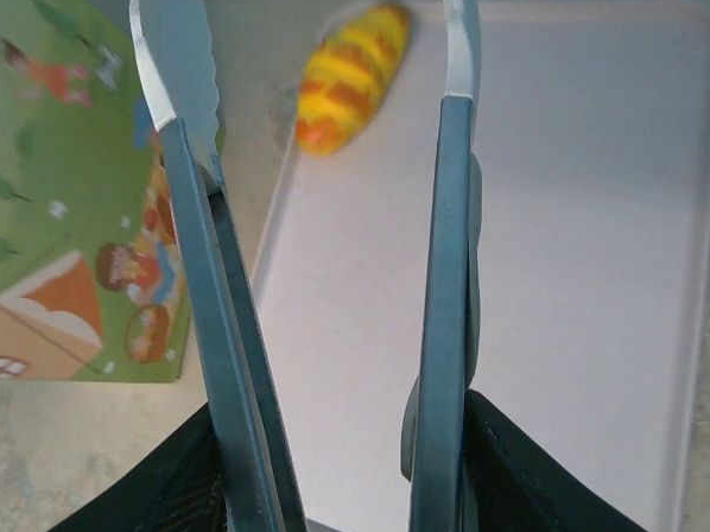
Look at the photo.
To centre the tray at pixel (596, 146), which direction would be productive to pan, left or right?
right
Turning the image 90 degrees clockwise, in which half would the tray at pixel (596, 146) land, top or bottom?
bottom
